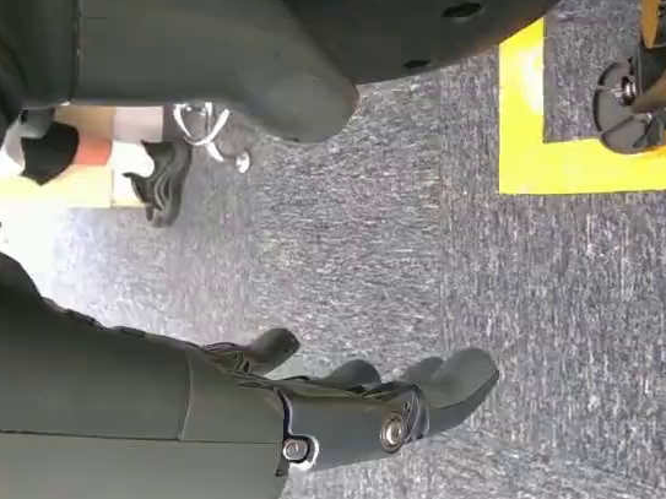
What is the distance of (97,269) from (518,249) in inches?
66.46

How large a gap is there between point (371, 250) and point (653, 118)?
45.6 cm

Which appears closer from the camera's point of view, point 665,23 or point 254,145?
point 665,23

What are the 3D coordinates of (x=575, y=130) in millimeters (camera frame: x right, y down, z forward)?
(281, -138, 599)

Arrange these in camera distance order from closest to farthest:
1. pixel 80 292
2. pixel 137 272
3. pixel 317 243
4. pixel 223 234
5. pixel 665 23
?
1. pixel 665 23
2. pixel 317 243
3. pixel 223 234
4. pixel 137 272
5. pixel 80 292

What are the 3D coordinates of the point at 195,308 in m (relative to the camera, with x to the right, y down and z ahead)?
(-0.342, 0.147, 1.346)

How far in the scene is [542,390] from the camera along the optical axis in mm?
640

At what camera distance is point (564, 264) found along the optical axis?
0.61 metres

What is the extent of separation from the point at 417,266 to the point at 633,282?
1.002 ft

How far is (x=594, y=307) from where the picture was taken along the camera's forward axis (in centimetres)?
58.7

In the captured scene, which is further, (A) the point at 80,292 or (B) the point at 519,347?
(A) the point at 80,292

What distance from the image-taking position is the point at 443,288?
75.2cm

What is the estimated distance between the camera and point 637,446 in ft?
1.83

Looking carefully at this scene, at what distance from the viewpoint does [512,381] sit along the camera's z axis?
26.43 inches

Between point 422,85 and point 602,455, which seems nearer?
point 602,455

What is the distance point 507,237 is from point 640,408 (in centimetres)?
24.4

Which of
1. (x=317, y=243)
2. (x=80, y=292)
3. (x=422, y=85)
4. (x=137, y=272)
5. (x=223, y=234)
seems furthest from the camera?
(x=80, y=292)

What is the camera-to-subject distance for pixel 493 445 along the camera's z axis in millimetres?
696

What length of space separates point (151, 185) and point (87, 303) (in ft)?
2.84

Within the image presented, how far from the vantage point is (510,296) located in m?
0.67

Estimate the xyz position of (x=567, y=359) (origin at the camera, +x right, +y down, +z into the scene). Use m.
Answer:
(0.275, 0.130, 0.614)

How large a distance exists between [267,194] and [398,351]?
44.7cm

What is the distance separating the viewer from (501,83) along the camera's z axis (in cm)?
67.2
